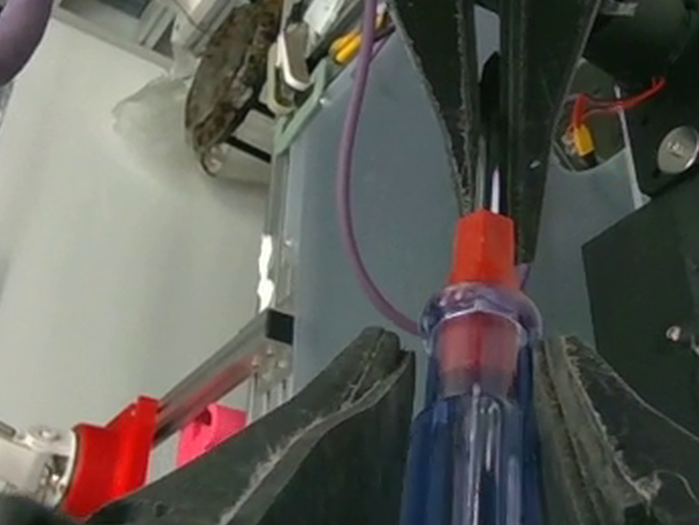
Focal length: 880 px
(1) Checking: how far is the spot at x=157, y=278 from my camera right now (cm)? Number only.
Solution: 267.0
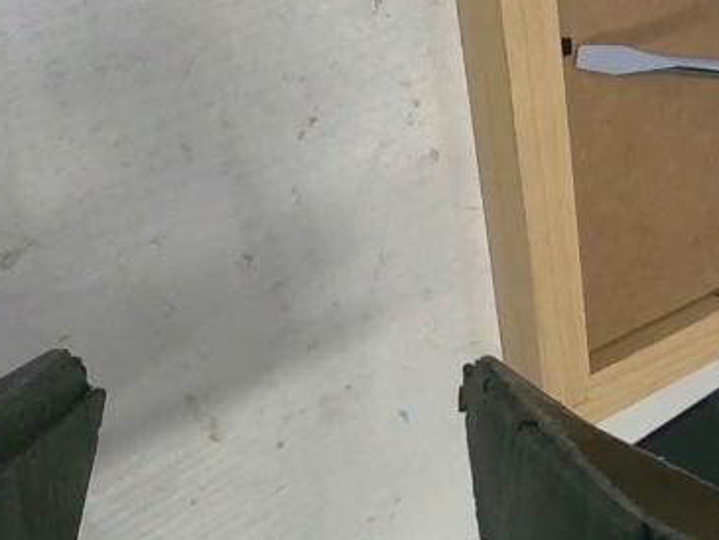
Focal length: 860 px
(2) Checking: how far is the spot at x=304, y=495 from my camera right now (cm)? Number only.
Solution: 20.5
